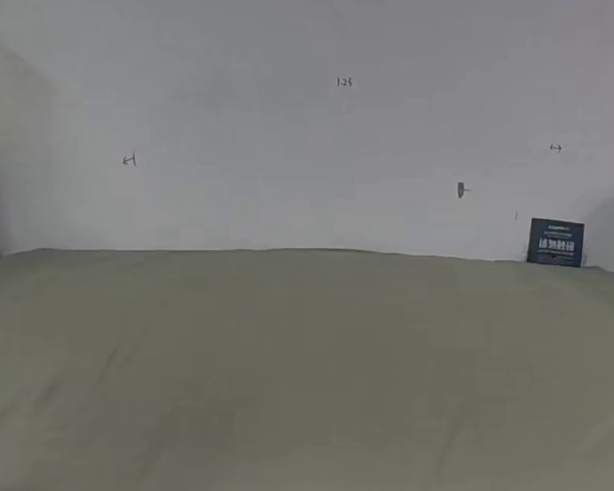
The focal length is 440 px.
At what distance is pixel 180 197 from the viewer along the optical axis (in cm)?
130.5

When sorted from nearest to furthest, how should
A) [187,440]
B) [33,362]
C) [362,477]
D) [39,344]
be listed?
[362,477], [187,440], [33,362], [39,344]

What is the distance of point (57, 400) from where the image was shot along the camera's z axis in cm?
45.3

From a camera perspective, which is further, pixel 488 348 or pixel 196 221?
pixel 196 221

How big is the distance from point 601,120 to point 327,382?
1165 mm

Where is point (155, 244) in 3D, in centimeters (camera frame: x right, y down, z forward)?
(-47.3, -1.8, 134.4)

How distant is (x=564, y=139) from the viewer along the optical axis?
1.120 metres

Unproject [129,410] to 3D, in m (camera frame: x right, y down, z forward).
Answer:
(-0.199, 0.168, 0.435)

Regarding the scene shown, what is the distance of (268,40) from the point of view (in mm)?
1186

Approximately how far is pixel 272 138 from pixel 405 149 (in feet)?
1.202

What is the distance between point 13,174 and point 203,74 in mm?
772

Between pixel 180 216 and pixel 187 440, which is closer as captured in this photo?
pixel 187 440

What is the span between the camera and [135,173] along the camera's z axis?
4.304 feet

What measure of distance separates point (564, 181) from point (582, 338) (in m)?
0.723

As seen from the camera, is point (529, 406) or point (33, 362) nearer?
point (529, 406)

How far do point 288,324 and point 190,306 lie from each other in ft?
0.650

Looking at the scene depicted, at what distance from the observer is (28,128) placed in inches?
52.34

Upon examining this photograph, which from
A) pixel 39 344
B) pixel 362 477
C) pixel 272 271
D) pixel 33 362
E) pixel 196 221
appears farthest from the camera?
pixel 196 221

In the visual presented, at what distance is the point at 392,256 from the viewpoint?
44.81 inches

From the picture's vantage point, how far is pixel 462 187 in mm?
1192

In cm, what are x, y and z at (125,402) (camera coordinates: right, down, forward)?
(-21.0, 16.4, 45.1)

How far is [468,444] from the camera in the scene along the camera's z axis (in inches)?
14.49

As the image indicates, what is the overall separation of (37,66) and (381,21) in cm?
110.6
